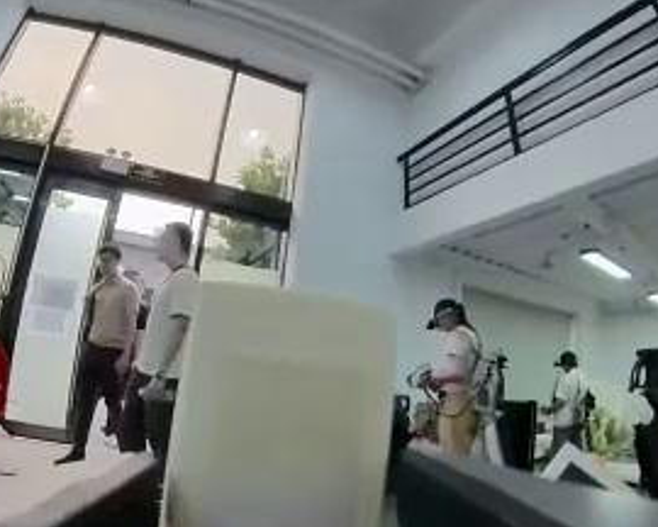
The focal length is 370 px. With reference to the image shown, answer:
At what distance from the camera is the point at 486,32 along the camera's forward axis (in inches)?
140.38

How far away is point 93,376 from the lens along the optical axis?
7.998 feet

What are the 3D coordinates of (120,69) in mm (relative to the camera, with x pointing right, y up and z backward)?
(-2182, 2130, -3304)

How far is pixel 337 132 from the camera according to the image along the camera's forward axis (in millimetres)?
4153

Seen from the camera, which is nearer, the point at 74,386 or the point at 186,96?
the point at 74,386

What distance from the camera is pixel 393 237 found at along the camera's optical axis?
4.093 metres

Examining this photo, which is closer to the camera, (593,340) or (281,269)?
(281,269)

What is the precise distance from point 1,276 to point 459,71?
196.85 inches

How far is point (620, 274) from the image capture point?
3.623m

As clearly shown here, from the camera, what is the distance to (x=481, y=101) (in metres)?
3.476

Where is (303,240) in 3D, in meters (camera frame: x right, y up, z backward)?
(-0.255, 0.236, -3.680)

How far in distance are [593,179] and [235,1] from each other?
3743 mm

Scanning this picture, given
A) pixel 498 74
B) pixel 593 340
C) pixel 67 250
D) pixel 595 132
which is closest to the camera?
pixel 595 132

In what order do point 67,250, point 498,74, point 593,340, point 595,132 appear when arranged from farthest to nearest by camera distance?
1. point 593,340
2. point 498,74
3. point 67,250
4. point 595,132

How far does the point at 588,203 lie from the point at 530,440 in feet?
9.696

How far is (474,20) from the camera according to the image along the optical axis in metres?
3.655

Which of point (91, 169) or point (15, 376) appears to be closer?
point (15, 376)

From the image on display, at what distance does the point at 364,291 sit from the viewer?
3.856m

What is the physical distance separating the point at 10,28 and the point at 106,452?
170.50 inches

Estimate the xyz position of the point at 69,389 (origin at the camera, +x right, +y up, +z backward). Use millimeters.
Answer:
(-2165, -1063, -2520)

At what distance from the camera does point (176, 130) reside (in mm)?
3482

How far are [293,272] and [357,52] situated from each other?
277.8 centimetres

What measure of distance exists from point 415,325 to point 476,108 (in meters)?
2.378
